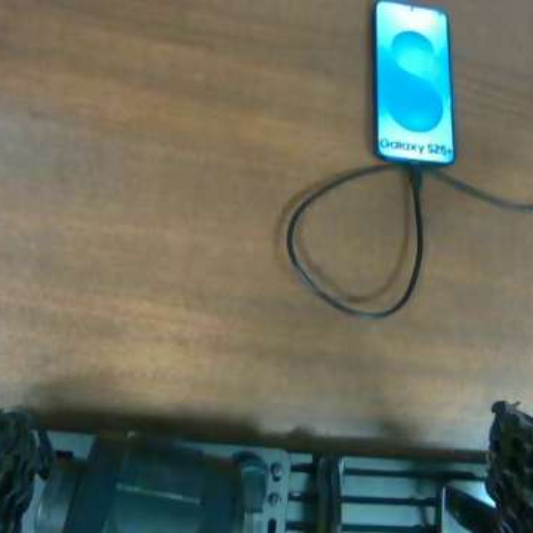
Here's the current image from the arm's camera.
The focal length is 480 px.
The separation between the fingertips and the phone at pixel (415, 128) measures 15.3 inches.
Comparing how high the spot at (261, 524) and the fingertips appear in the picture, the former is lower.
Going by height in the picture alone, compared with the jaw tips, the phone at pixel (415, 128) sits higher.
